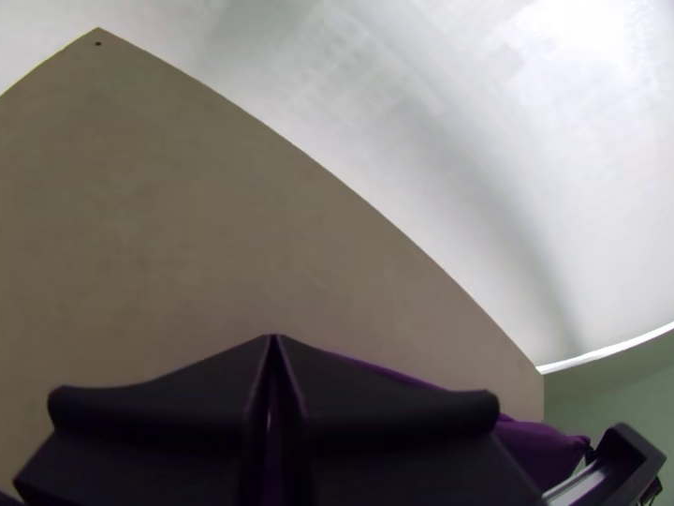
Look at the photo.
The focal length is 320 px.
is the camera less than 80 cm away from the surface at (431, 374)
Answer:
yes
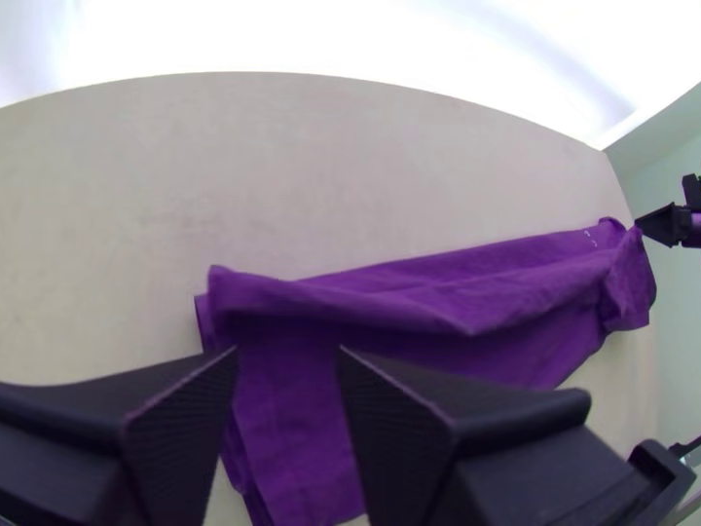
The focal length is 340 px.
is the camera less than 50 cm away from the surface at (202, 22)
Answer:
yes
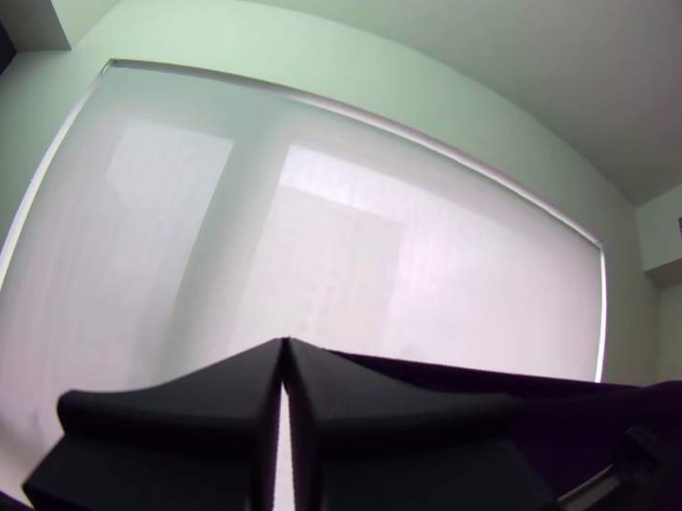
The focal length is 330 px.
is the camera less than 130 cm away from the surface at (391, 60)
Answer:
yes
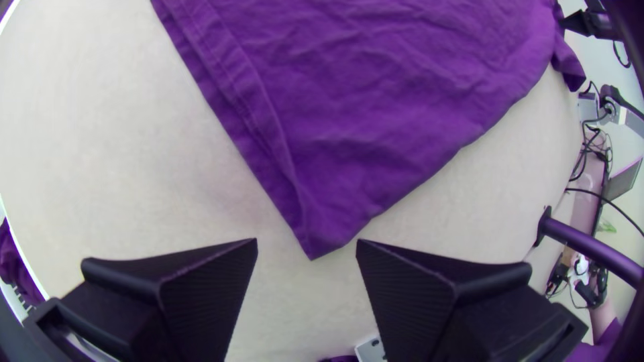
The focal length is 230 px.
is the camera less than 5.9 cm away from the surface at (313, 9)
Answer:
no
